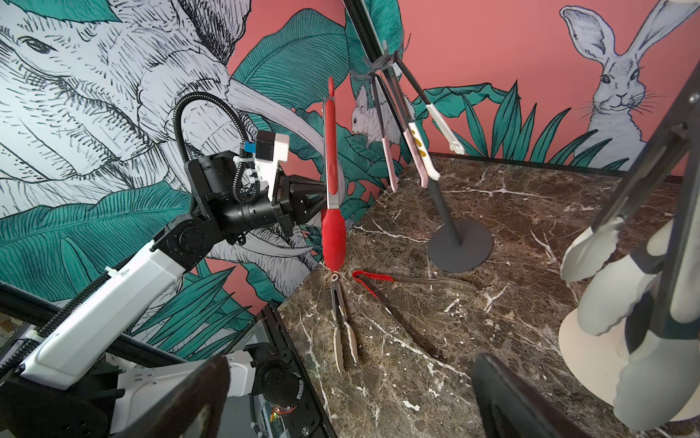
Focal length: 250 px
What distance separates pixel (493, 224) from pixel (602, 288) (m)? Answer in JSON.
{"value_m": 0.38}
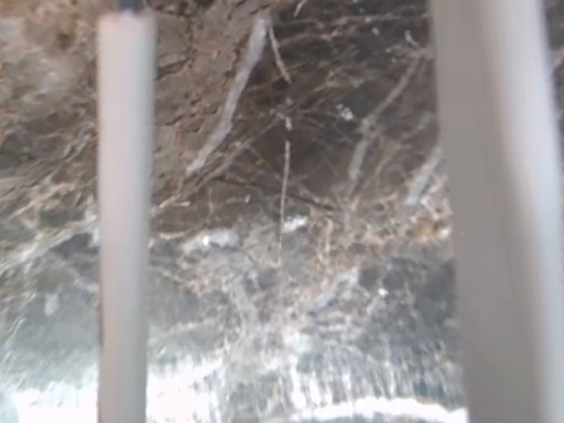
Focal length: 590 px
What distance separates pixel (263, 296) from pixel (45, 335) (m)? Answer in JSON.
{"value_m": 0.06}
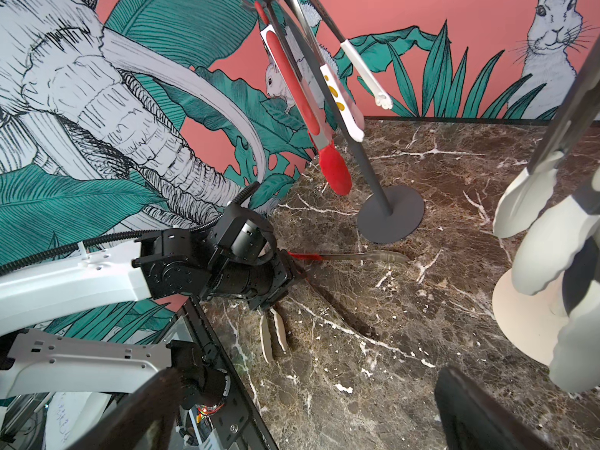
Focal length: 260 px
What distance separates pixel (265, 376) from pixel (306, 162) (m)? Answer in JSON.
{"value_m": 0.62}
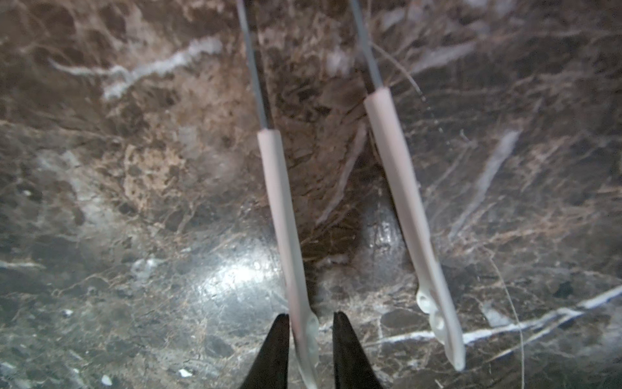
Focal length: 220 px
What distance separates pixel (200, 215) from pixel (417, 209) (m)? Answer in JSON.
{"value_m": 0.09}
